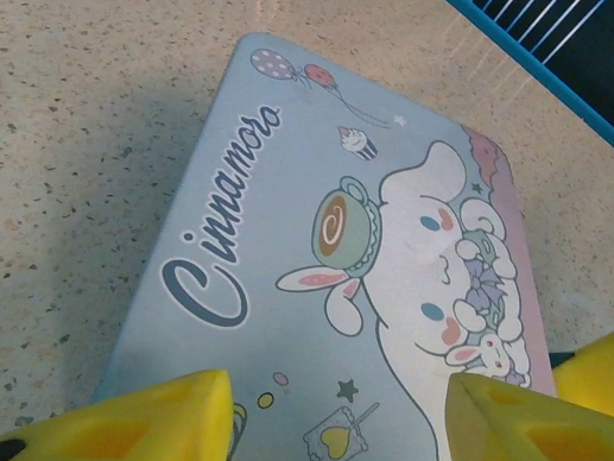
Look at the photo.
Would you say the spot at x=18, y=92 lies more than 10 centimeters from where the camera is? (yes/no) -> Yes
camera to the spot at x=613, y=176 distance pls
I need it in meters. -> ~0.405 meters
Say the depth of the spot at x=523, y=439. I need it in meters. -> ~0.064 meters
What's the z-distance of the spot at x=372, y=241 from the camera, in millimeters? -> ~147 millimeters
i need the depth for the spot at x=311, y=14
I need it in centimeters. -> ~35.3 centimeters
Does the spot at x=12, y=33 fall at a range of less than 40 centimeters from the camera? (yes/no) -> Yes
